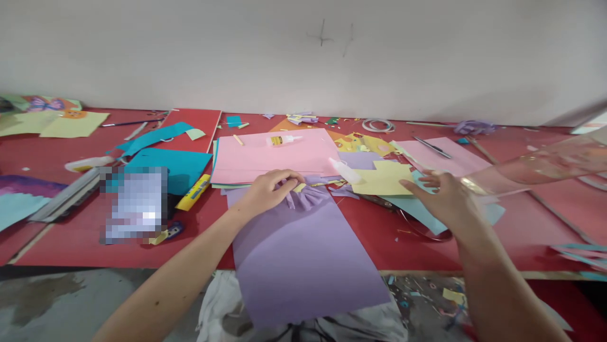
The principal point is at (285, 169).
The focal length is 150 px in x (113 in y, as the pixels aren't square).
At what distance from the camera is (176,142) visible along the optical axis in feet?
1.287

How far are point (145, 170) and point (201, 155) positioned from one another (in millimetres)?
116

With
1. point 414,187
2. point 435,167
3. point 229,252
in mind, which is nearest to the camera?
point 229,252

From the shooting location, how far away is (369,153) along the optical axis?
0.409 m

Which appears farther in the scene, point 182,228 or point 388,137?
point 388,137

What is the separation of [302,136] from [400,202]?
1.035 feet

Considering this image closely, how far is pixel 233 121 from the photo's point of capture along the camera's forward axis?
0.488m

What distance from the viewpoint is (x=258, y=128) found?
18.29 inches

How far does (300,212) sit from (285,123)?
368 mm

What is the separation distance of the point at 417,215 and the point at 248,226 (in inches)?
12.77

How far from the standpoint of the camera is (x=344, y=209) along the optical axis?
0.299m

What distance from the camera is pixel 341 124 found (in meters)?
0.501

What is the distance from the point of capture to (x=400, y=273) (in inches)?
9.24

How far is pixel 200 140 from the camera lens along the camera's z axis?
40.9 centimetres

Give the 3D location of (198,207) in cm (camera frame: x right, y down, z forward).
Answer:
(-17.0, 9.8, 29.2)

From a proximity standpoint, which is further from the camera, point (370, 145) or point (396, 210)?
point (370, 145)

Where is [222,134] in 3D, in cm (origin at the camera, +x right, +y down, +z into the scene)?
(-18.5, -14.0, 44.3)

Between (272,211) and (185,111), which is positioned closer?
(272,211)

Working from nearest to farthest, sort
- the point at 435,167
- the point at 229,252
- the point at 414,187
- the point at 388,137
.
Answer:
the point at 229,252, the point at 414,187, the point at 435,167, the point at 388,137

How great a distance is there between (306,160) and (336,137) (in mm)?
161

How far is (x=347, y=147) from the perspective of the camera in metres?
0.424

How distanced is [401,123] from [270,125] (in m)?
0.461

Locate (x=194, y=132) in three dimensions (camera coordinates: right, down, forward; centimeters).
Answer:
(-25.7, -14.1, 42.3)
